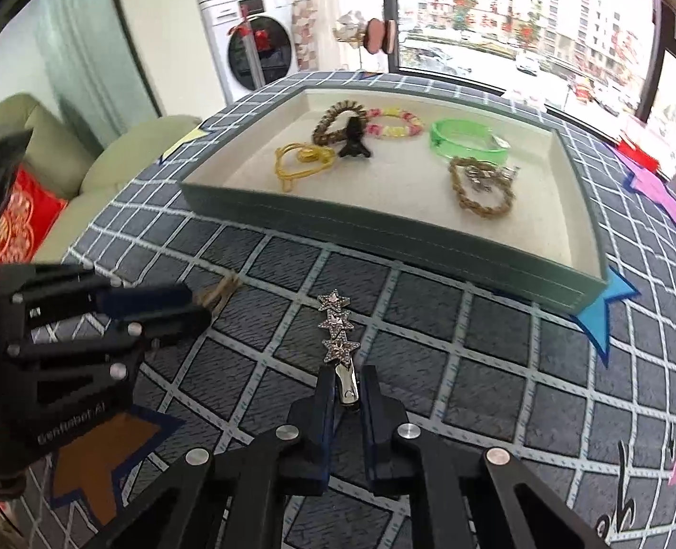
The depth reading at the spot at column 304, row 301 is 15.6 cm.
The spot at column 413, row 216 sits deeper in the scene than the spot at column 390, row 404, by 9.4 cm.
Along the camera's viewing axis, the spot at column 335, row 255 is 17.3 cm out.
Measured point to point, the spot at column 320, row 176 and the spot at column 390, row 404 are 17.8 cm apart.
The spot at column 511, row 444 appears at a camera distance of 9.8 cm.
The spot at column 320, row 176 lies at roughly 21.9 cm from the camera.
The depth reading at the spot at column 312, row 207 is 15.7 cm.
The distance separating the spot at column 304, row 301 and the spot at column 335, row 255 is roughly 3.5 cm.
